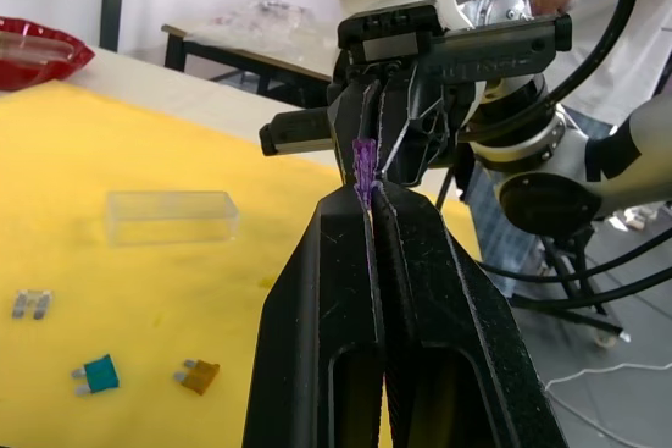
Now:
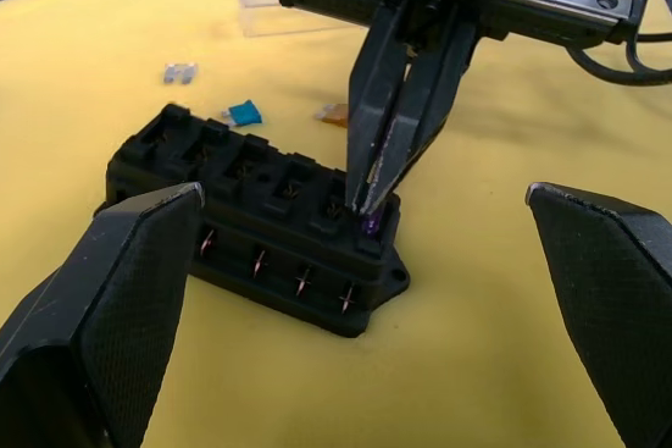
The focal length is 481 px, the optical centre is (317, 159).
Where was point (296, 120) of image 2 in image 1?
[156, 381]
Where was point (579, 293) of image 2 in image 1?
on the gripper
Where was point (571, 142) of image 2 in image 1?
hidden
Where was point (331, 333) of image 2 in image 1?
out of view
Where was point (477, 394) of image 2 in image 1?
out of view
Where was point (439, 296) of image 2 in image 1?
out of view
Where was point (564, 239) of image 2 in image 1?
on the gripper
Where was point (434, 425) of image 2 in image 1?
out of view
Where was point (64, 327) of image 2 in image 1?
on the gripper
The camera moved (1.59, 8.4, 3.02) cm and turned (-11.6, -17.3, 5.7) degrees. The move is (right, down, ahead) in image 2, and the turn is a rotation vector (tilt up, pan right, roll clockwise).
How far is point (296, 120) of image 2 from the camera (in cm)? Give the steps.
Match in image 1: (156, 381)
Lens distortion: small
Corrected for the turn = (156, 381) rotated by (11.6, 17.3, -5.7) degrees = (328, 270)
Parallax in y = 270 − 120 = 150 px
Pixels from centre = 270 − 159 = 111 px
Depth = (focal length × move down − pixels from centre × move ahead) / parallax = (481 × 8.4 − 111 × 3.02) / 150 = (4040.4 − 335.22) / 150 = 3705.18 / 150 = 24.7 cm
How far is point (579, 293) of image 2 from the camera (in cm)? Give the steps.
Match in image 1: it moves with the camera, so can't triangulate
Estimated depth ≈ 8.4 cm
